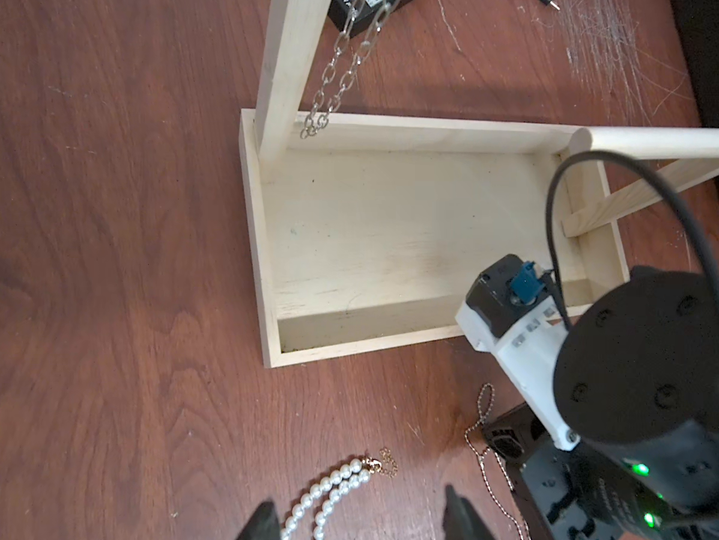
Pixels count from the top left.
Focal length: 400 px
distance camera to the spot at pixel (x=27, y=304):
233 millimetres
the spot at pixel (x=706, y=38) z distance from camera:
461 millimetres
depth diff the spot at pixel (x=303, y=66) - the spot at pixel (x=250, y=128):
-75 millimetres
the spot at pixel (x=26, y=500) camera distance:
215 millimetres
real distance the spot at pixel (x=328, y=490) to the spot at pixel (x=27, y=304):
205 millimetres
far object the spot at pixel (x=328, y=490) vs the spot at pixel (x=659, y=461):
the spot at pixel (x=328, y=490)
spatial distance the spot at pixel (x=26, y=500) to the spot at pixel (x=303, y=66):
252 millimetres
